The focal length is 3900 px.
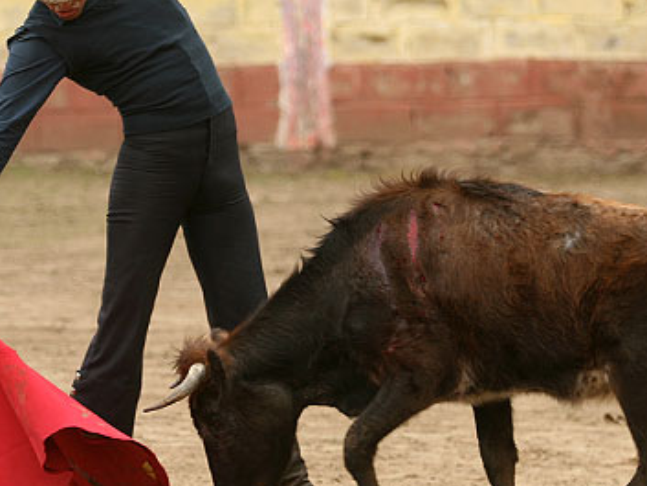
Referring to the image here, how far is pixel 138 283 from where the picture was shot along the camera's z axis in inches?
474

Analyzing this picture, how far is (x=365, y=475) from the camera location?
11.3 m

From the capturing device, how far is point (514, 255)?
11.3m

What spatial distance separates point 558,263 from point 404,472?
3.36 m

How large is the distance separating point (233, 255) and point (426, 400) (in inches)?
53.9

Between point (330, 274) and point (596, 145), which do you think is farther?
point (596, 145)

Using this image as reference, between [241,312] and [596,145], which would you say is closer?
[241,312]

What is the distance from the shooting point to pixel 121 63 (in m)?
11.7

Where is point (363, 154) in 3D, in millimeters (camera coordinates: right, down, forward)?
(324, -707, 31360)

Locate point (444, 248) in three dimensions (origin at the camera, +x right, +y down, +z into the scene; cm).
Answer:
(35, 2, 1140)

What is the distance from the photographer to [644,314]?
1108 centimetres

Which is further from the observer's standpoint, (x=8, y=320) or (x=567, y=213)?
(x=8, y=320)

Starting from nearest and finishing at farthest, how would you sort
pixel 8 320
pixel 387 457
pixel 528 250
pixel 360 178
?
1. pixel 528 250
2. pixel 387 457
3. pixel 8 320
4. pixel 360 178

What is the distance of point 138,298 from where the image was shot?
1207 cm

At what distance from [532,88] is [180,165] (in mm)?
19172

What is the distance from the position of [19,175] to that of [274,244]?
6.70 meters

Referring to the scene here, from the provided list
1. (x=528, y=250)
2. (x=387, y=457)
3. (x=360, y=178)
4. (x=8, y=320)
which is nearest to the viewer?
(x=528, y=250)

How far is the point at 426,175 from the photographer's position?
1182 cm

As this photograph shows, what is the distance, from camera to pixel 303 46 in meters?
31.1

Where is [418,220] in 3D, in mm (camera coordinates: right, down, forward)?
(282, -65, 11544)

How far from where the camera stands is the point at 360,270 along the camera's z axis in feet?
37.9

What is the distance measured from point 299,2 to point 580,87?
7.63ft

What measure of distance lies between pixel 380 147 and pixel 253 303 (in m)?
18.8
